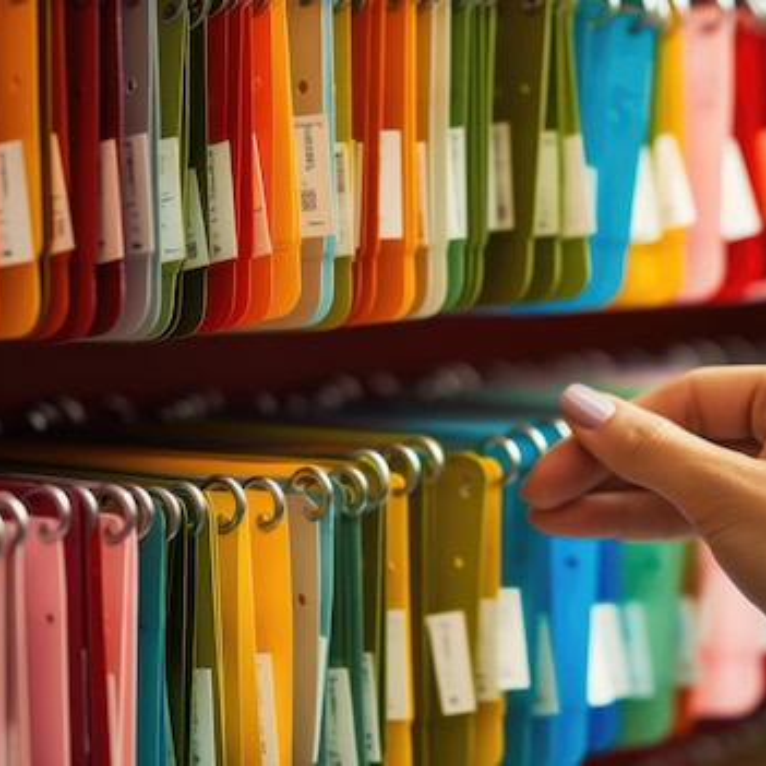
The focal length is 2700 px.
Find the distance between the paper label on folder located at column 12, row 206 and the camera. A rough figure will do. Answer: 38 inches.
